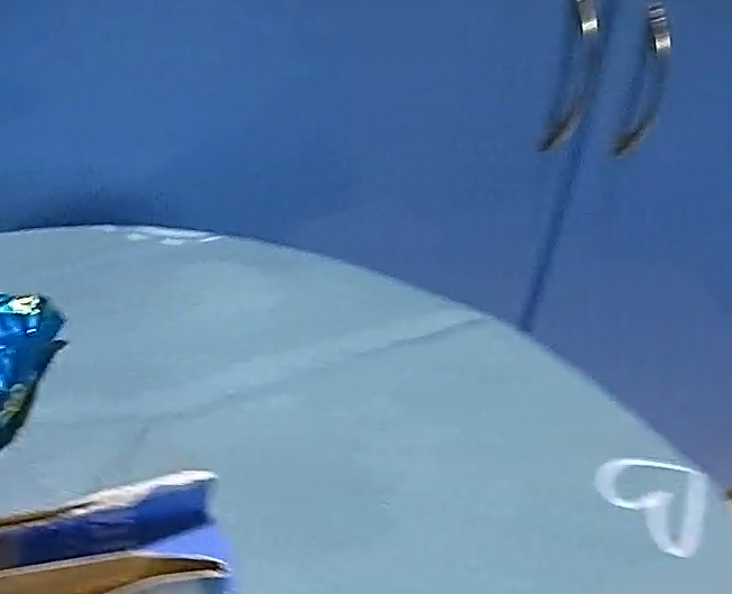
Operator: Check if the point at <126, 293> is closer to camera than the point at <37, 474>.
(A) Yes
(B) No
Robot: B
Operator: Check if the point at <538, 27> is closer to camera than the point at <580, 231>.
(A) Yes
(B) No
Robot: A
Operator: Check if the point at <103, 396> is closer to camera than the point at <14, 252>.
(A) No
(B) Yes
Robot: B
